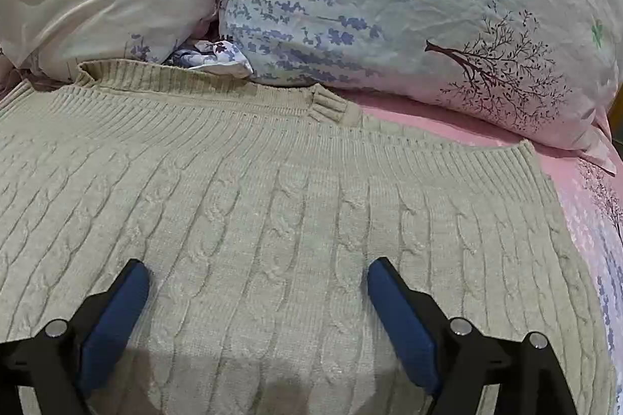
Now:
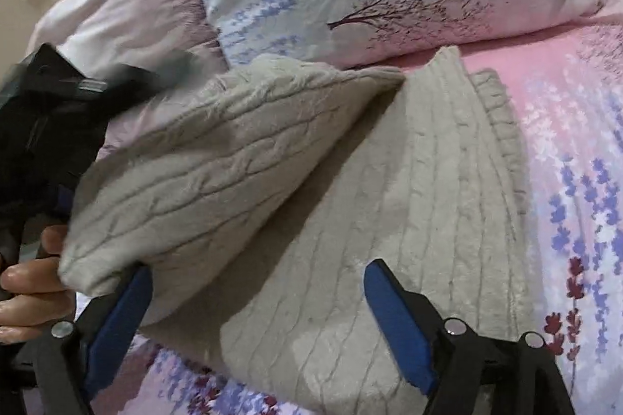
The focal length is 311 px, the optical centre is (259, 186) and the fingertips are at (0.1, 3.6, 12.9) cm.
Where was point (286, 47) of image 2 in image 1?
[358, 34]
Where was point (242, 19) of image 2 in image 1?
out of view
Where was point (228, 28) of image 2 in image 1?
out of view
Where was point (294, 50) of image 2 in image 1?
[366, 43]
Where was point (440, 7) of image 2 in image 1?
[525, 97]
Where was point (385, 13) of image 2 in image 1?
[486, 72]
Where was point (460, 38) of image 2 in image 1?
[513, 126]
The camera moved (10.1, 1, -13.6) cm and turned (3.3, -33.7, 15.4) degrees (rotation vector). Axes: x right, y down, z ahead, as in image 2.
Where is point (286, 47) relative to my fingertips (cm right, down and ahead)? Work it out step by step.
Match in image 1: (358, 34)
Lens distortion: significant, but it mostly cancels in the depth
With the camera's turn undone = (358, 34) rotated by (-3.3, 33.7, -15.4) degrees = (558, -63)
Parallax in x = 558 - 286 = 272 px
Pixels from centre = 558 - 259 = 299 px
Depth = (focal length × move right - pixels from centre × move ahead) / parallax = (311 × 10.1 - 299 × (-13.6)) / 272 = (3141.1 - (-4066.4)) / 272 = 7207.5 / 272 = 26.5 cm
Right of the camera ≈ 2.5 cm
Down from the camera ≈ -12.8 cm
From the fingertips = (right, down, depth) - fingertips = (2.5, -12.8, 26.5) - (0.1, 3.6, 12.9) = (2.4, -16.4, 13.6) cm
Is that point where the fingertips would close? no
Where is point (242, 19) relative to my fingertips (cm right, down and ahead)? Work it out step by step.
Match in image 1: out of view, so can't triangulate
Depth by eye ≈ 27.0 cm
Right of the camera ≈ -1.6 cm
Down from the camera ≈ -16.2 cm
From the fingertips = (right, down, depth) - fingertips = (-1.6, -16.2, 27.0) - (0.1, 3.6, 12.9) = (-1.7, -19.8, 14.1) cm
Is that point where the fingertips would close? no
